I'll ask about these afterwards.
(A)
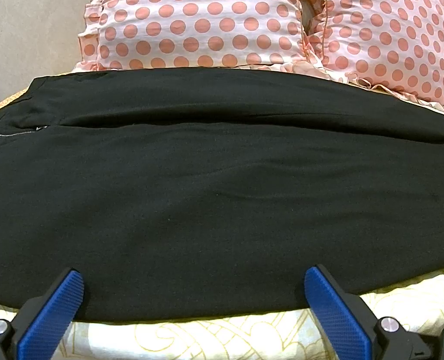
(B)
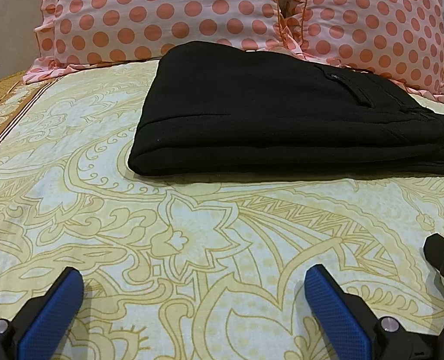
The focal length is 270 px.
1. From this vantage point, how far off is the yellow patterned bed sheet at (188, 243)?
12.9cm.
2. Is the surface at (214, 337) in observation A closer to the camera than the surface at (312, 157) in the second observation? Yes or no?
Yes.
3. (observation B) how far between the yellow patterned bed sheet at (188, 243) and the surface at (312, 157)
9.7cm.
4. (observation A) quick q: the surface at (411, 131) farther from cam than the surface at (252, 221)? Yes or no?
Yes.
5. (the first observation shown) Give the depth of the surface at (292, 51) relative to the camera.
46.4cm.
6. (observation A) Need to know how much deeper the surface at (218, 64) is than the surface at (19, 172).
29.7cm.
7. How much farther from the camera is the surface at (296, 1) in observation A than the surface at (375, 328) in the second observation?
38.1cm.
